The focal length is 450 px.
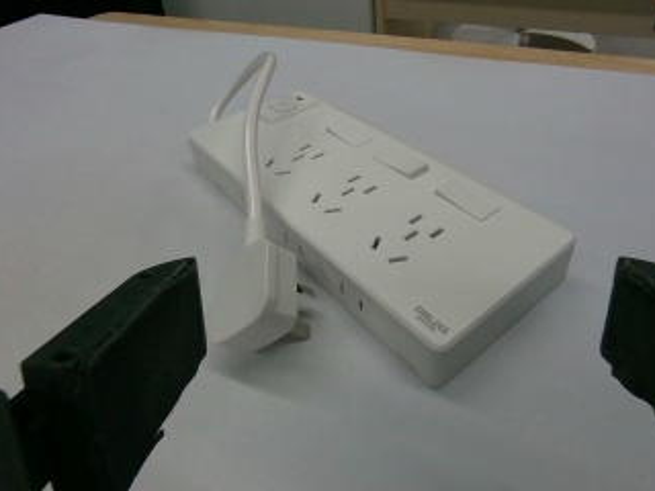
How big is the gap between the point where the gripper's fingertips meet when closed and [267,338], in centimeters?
7.3

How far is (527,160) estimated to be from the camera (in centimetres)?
26.4

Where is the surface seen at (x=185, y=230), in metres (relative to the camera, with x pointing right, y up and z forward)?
(-0.077, 0.008, 0.250)

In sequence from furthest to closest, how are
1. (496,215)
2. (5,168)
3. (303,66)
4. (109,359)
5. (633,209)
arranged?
(303,66) → (5,168) → (633,209) → (496,215) → (109,359)

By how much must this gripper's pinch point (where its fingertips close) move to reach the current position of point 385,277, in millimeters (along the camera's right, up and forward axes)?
(5, -6, 63)

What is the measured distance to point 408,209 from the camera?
20.3 cm

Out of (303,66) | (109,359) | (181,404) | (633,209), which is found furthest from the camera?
(303,66)

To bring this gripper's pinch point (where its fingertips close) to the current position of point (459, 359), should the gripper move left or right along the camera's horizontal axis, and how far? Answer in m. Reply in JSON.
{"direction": "right", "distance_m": 0.031}

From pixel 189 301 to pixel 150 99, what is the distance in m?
0.347

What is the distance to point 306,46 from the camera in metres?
0.446

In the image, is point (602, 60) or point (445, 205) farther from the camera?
point (602, 60)

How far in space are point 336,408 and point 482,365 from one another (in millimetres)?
58

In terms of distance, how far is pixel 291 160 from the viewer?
24.5 cm

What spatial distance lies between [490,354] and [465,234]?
5.1cm

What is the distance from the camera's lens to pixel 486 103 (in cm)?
32.4

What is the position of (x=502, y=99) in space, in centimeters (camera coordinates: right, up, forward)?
(13.2, 11.0, 32.4)

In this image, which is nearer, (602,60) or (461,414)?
(461,414)

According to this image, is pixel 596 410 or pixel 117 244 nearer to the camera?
pixel 596 410

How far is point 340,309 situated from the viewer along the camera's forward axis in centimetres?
19.7

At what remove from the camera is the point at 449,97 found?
1.104ft

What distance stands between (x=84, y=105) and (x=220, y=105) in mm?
145

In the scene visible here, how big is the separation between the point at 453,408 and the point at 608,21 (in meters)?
1.424

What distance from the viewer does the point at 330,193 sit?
8.62 inches

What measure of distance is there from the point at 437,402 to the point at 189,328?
4.14 inches

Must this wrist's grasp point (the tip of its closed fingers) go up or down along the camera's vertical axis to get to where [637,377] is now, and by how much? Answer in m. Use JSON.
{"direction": "down", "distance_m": 0.019}

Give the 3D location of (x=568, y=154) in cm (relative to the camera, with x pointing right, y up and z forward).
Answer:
(14.9, 5.7, 26.4)

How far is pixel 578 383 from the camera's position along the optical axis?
0.157 m
